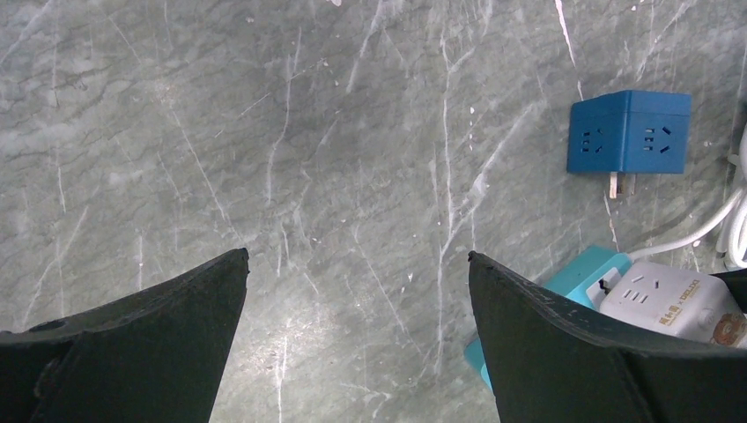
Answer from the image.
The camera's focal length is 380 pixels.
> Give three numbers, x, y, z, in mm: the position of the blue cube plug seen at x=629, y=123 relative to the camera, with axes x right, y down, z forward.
(184, -65, 270)
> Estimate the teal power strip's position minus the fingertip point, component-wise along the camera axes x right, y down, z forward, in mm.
(196, 23, 169)
